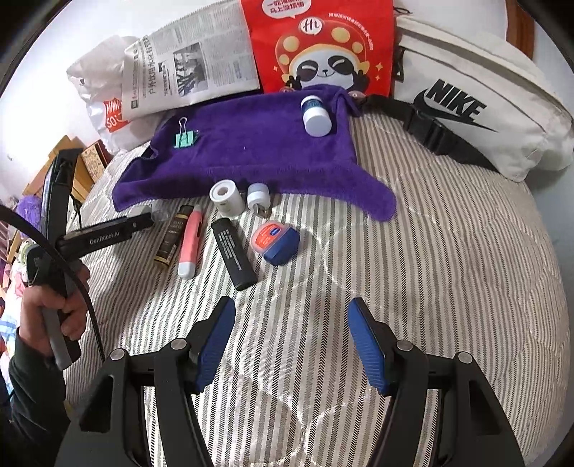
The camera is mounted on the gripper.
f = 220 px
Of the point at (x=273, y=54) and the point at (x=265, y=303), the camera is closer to the point at (x=265, y=303).
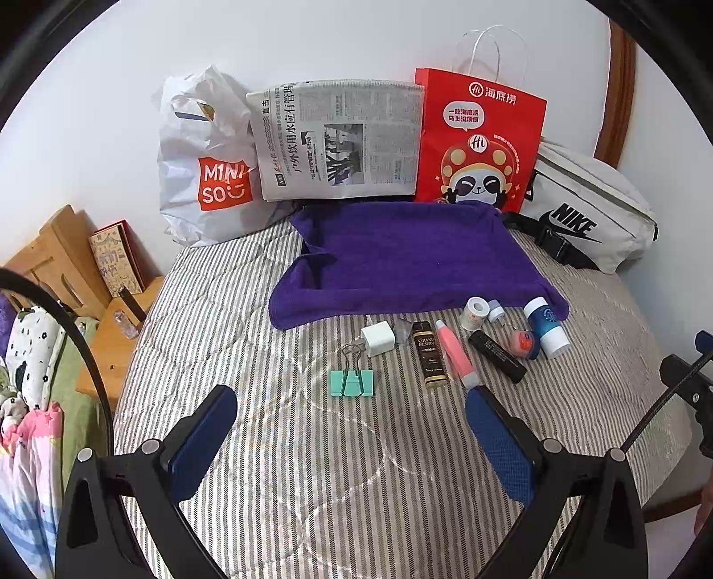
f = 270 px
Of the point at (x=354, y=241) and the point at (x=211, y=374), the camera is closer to the point at (x=211, y=374).
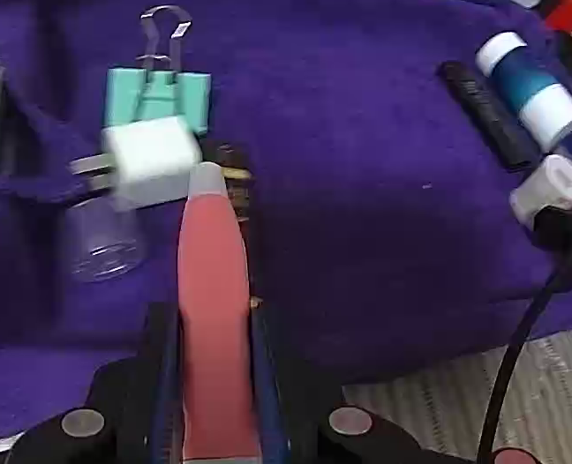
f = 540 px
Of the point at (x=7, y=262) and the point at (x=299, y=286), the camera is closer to the point at (x=7, y=262).
